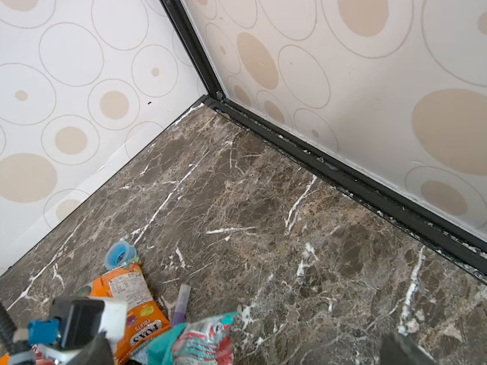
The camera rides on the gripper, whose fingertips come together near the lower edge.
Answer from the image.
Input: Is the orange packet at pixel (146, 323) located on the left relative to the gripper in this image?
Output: yep
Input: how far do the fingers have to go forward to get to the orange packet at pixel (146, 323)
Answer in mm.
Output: about 201mm
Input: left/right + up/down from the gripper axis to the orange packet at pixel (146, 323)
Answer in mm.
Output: 133mm to the left, 234mm down
